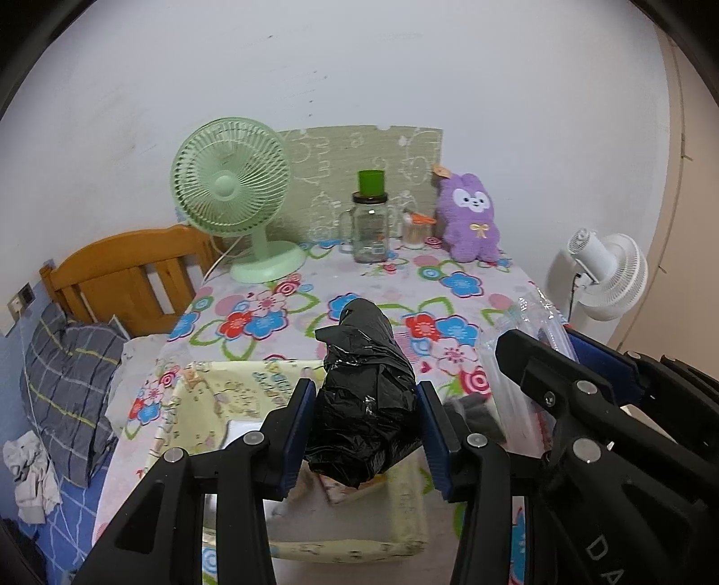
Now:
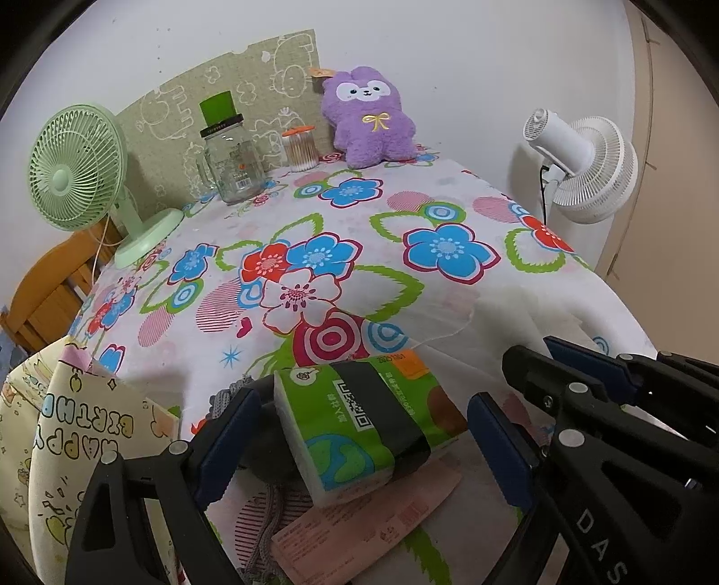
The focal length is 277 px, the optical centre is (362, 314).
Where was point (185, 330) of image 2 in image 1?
hidden
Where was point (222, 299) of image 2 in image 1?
[400, 345]
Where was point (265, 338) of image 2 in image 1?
[441, 376]
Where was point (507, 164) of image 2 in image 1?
[549, 265]
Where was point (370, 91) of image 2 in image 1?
[477, 202]
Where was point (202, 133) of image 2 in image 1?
[356, 199]
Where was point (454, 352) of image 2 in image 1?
hidden
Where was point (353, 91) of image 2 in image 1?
[466, 199]
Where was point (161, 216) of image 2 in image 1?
[284, 248]
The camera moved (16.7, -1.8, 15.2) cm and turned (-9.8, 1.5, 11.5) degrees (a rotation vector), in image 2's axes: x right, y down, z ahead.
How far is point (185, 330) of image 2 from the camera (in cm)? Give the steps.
In image 1: hidden, so can't triangulate
Estimated depth ≈ 20.9 cm
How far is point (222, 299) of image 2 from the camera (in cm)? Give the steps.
In image 1: (400, 345)
Lens distortion: too large to triangulate
Estimated depth ≈ 22.7 cm
